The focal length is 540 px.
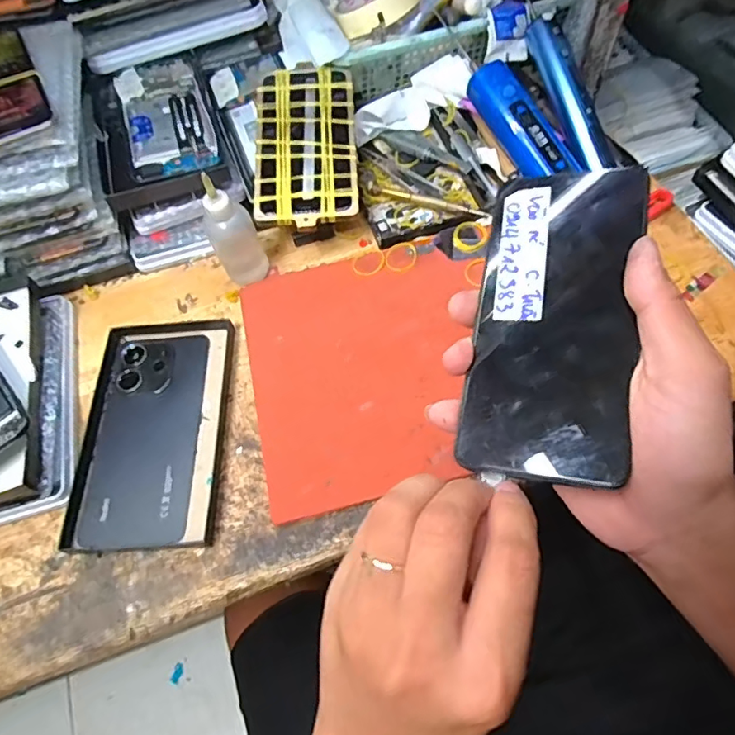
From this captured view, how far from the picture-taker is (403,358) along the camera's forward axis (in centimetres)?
40.4

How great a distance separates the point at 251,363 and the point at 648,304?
0.919 feet

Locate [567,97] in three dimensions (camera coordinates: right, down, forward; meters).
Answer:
(0.170, -0.230, 0.457)

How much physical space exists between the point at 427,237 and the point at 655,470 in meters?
0.289

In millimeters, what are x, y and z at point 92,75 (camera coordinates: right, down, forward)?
(-254, -270, 496)

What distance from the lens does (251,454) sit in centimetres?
38.2

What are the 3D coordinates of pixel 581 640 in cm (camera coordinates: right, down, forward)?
(16.8, 21.4, 42.1)

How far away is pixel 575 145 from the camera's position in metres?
0.456

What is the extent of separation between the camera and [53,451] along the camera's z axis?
0.377m

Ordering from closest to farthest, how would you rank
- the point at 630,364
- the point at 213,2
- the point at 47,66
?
1. the point at 630,364
2. the point at 47,66
3. the point at 213,2

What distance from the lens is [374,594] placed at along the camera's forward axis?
0.653 feet

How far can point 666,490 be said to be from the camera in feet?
0.717

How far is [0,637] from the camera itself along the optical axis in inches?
13.17

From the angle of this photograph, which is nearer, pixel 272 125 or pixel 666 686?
pixel 666 686

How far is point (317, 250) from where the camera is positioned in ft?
1.526

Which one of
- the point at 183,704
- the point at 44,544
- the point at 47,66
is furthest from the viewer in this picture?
the point at 183,704

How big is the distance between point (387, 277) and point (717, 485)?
0.932ft

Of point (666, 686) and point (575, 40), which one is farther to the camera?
point (575, 40)

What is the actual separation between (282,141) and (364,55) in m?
0.118

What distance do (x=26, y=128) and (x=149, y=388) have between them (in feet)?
0.649

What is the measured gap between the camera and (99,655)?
32.8 cm

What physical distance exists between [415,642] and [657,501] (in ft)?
0.385

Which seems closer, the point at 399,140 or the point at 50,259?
the point at 50,259
